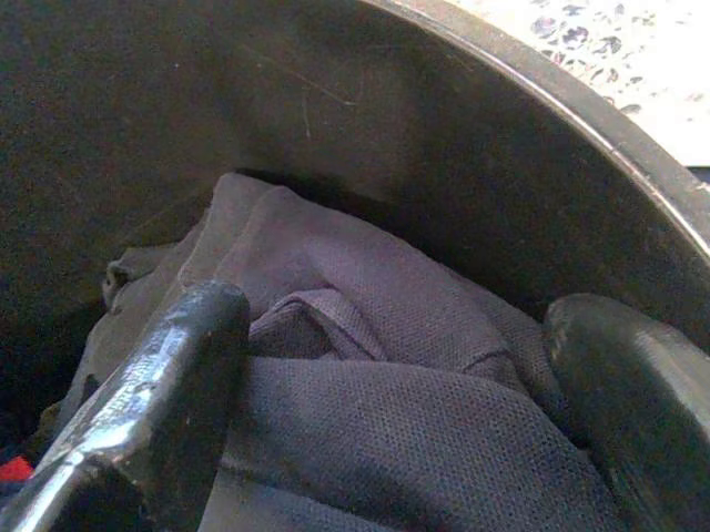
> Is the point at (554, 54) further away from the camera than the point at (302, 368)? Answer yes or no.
yes
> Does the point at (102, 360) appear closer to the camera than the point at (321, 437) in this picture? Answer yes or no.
no
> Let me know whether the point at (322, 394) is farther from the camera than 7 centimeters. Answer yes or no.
yes
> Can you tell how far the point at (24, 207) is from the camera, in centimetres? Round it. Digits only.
18
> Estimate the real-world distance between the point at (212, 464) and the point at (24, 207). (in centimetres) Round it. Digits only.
16
